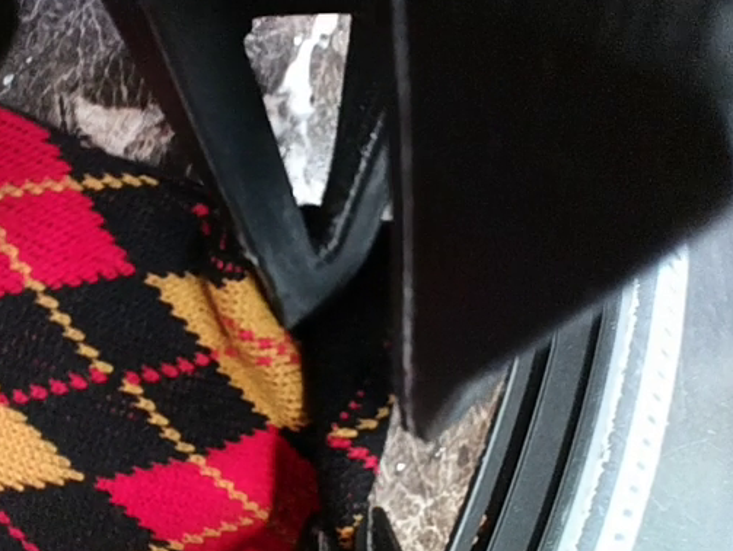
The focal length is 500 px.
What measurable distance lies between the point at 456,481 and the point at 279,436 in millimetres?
65

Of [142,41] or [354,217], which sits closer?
[142,41]

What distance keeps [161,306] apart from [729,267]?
14.17 inches

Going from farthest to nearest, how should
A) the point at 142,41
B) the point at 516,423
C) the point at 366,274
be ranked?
the point at 516,423, the point at 366,274, the point at 142,41

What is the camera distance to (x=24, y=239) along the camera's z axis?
2.72 inches

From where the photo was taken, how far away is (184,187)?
0.292ft

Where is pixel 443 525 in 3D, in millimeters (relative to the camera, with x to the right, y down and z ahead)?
(22, 70, 128)

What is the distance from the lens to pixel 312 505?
9.2 cm

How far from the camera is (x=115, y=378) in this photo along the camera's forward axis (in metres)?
0.076

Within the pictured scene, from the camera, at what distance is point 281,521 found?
0.291ft

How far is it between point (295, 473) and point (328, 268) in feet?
0.132

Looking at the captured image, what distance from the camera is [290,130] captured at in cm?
11.1

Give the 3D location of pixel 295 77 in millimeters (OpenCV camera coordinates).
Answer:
(-17, -47, 113)

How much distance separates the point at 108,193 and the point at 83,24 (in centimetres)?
4.1

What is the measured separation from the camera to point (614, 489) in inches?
6.94

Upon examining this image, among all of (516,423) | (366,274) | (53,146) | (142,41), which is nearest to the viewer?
(142,41)

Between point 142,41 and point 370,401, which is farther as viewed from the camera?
point 370,401

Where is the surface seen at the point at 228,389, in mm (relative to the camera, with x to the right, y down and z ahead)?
(-25, 21, 88)

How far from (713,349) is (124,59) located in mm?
326

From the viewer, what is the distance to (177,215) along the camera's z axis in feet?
0.283

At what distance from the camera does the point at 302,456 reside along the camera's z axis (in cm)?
9.3
